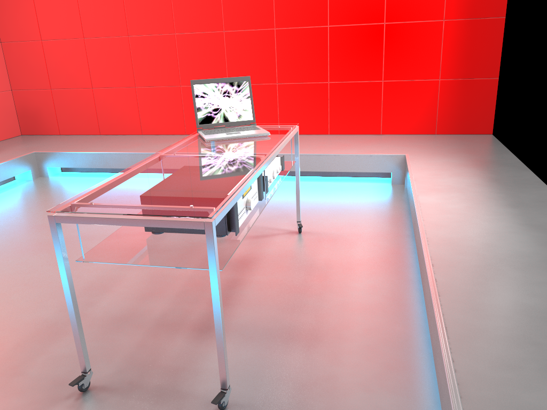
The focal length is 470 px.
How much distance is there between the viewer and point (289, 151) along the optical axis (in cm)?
405

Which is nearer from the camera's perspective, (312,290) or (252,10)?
(312,290)

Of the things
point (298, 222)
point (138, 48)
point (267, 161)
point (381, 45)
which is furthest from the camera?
point (138, 48)

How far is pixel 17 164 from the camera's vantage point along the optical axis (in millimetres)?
4287

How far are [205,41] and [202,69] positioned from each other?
0.89ft

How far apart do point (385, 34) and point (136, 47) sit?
2.44 meters

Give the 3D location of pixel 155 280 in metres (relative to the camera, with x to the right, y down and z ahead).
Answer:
(-0.62, 0.40, 2.48)

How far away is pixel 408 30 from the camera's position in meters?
4.19

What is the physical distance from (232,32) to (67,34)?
69.5 inches

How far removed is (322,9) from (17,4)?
3158 mm

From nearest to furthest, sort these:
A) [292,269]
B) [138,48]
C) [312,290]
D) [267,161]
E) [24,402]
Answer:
[24,402] → [267,161] → [312,290] → [292,269] → [138,48]

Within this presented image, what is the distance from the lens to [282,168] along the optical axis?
2543 mm

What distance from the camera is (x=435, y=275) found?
74.6 inches

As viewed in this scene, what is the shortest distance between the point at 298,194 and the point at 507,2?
264 cm

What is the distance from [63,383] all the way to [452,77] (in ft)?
12.8

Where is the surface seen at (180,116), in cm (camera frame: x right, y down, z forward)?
(-96, -92, 491)

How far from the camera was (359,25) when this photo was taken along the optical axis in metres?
4.26

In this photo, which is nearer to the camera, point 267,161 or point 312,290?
point 267,161

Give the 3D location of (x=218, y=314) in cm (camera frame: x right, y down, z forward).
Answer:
(-17, 34, 148)

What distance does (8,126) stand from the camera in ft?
17.1

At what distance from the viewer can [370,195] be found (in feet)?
11.9

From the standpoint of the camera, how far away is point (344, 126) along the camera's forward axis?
4.59m
